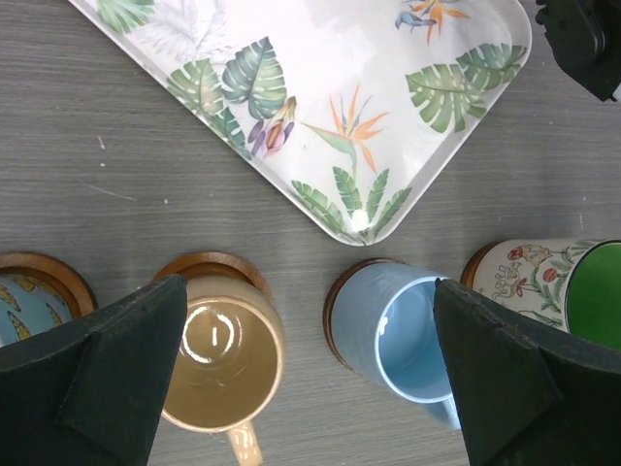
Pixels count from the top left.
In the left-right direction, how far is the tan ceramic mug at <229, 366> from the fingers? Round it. 0.06 m left or so.
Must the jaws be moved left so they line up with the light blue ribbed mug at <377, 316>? no
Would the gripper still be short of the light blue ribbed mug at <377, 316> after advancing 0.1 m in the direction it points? no
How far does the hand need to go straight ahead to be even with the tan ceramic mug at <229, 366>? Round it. Approx. 0.04 m.
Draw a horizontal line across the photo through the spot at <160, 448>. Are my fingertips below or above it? In the photo, the fingertips are above the spot at <160, 448>.
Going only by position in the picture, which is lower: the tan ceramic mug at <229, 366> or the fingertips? The tan ceramic mug at <229, 366> is lower in the picture.
